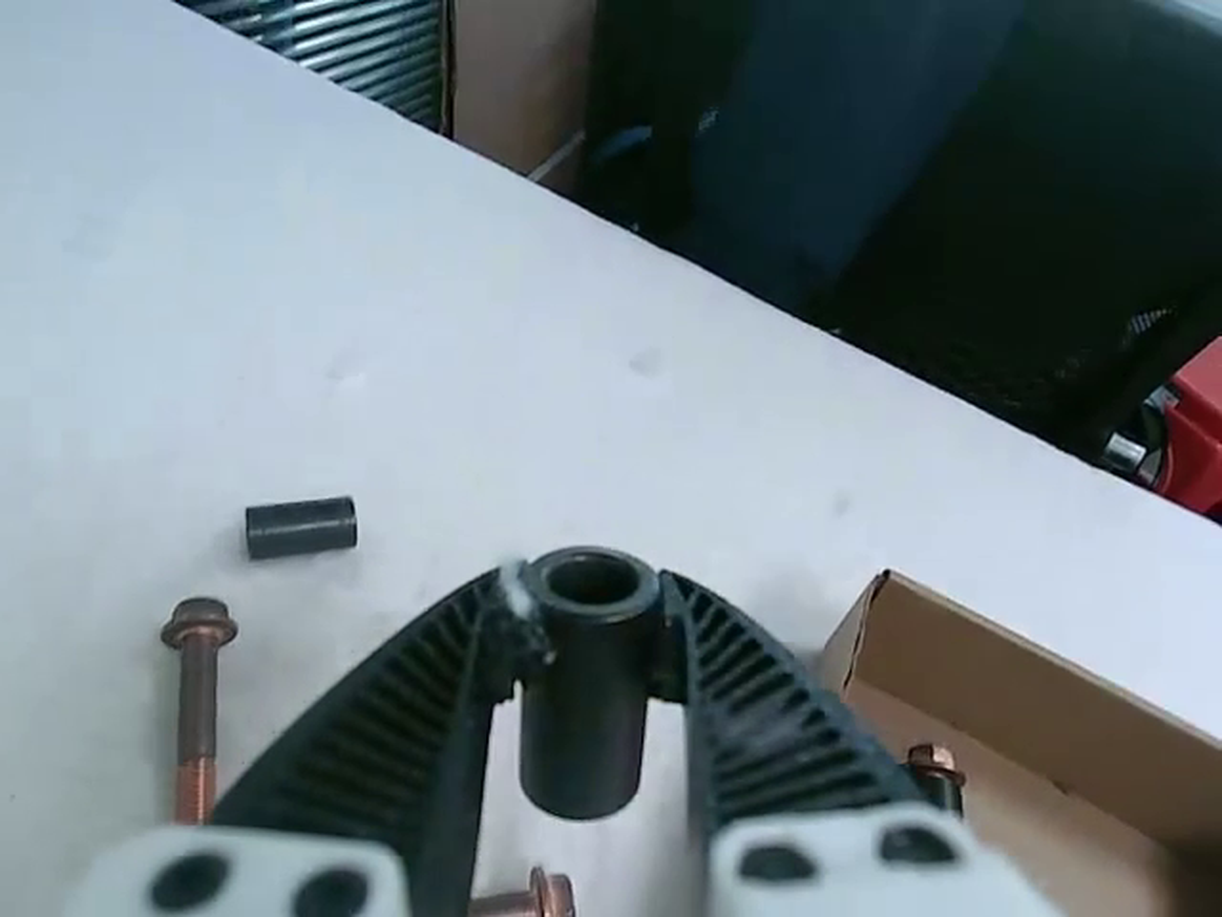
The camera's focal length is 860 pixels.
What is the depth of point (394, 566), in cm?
30.1
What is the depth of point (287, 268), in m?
0.399
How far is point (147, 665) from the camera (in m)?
0.255
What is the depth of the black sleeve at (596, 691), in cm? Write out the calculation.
True size ≈ 4.2 cm
Endpoints: (594, 546), (599, 818)
Apparent size = √((599 - 594)² + (818 - 546)²) = 272 px
Distance from the camera = focal length × true size / apparent size = 860 × 4.2 / 272 = 13.3 cm
